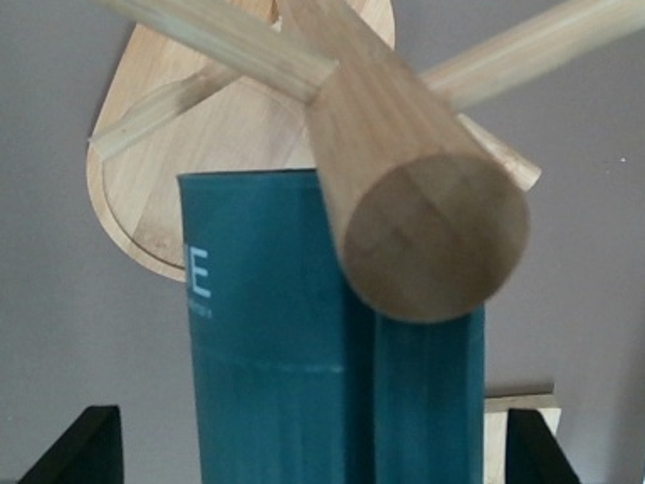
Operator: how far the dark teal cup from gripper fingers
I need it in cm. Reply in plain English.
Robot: I estimate 4.3 cm.
